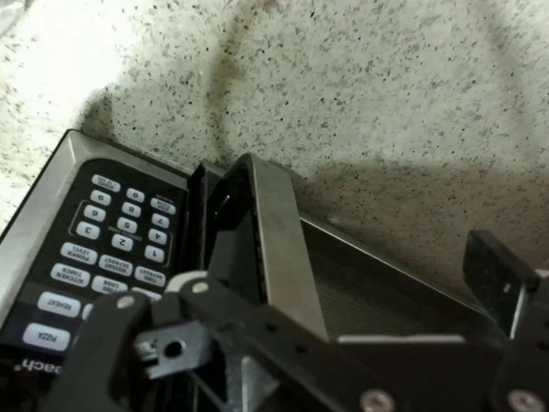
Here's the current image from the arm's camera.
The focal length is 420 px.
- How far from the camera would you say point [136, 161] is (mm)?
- 290 mm.
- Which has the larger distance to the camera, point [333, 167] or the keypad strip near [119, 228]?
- It's point [333, 167].
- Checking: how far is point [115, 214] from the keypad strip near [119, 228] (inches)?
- approx 0.4 in
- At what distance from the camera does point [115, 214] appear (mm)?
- 238 mm from the camera.
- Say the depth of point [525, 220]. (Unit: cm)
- The depth is 41.2 cm.
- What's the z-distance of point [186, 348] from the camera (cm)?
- Depth: 11.5 cm.
